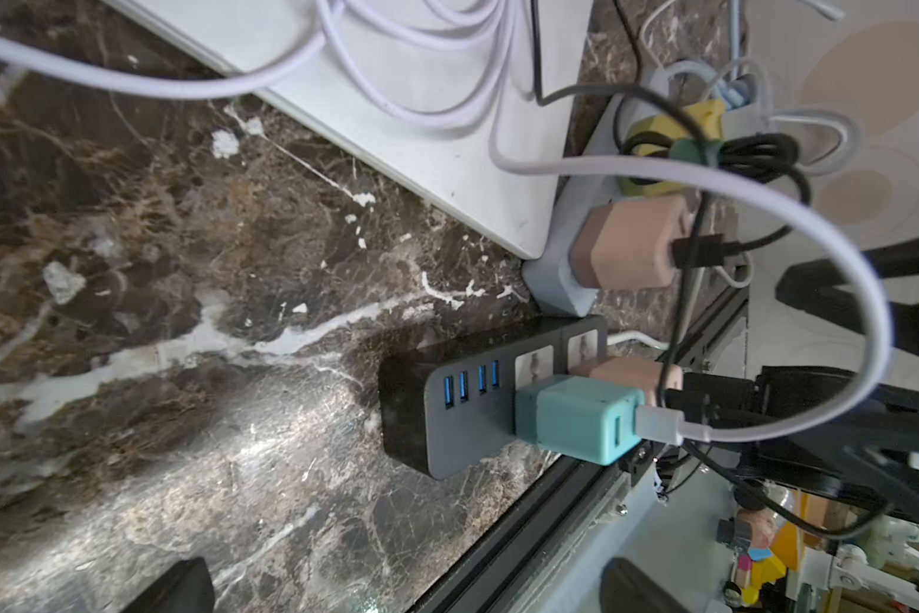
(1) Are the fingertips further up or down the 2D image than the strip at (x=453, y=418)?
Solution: down
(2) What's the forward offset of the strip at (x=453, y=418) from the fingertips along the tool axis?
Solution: 80 mm
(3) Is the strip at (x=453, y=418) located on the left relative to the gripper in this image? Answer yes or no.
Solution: no
